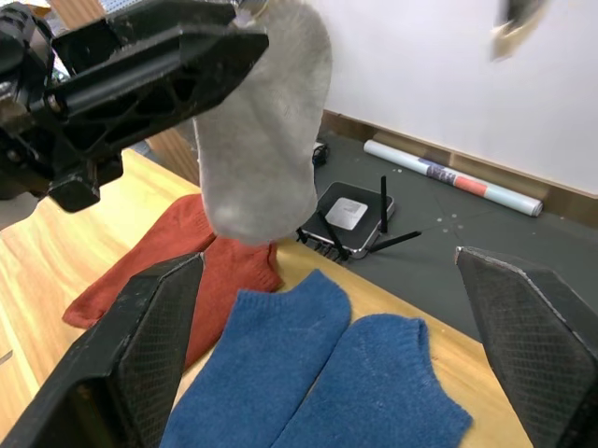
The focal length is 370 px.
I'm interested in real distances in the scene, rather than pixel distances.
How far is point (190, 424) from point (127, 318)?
0.248 metres

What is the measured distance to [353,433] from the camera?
23.6cm

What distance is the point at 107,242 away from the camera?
1.481 feet

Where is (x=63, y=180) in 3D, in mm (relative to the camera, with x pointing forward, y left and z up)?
(124, 81, 14)

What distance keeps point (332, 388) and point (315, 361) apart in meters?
0.024

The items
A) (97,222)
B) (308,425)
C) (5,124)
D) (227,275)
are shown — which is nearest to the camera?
(5,124)

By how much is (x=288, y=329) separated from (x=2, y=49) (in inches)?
9.87

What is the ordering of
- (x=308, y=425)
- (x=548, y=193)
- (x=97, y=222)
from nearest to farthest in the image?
(x=308, y=425) < (x=97, y=222) < (x=548, y=193)

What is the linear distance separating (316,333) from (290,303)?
3.8cm

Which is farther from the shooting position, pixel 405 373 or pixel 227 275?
pixel 227 275

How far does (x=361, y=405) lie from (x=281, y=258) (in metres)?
0.152

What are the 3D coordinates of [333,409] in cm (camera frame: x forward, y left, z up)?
(25.0, -2.3, -12.8)

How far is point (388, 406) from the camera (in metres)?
0.241

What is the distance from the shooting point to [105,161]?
135mm

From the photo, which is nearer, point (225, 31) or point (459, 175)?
point (225, 31)

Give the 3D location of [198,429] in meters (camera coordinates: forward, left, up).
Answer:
(0.265, 0.074, -0.151)

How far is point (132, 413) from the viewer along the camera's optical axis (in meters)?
0.062

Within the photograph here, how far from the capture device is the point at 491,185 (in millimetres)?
1094

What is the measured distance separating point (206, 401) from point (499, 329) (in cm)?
25.4

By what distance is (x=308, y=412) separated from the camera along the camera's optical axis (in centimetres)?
25.4

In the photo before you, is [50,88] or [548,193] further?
[548,193]

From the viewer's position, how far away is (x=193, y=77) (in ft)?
0.382

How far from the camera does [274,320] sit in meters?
0.310
